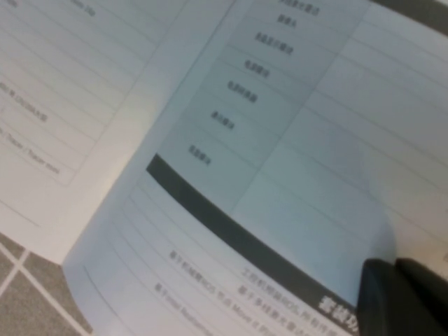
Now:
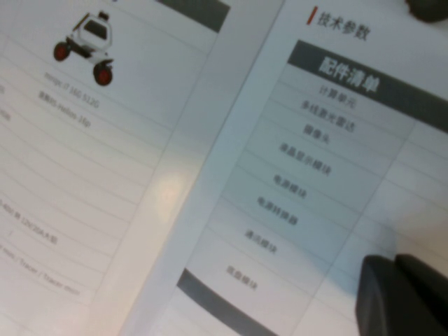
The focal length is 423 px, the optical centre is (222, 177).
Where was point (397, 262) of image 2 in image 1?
on the gripper
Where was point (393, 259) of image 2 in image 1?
on the gripper
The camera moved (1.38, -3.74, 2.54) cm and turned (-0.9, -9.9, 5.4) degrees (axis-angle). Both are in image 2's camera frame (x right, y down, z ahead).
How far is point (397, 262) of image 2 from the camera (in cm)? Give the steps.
In image 1: it moves with the camera, so can't triangulate
Depth by eye: about 11.1 cm
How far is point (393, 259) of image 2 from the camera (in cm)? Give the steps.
In image 1: it moves with the camera, so can't triangulate
Depth by eye: about 11.1 cm
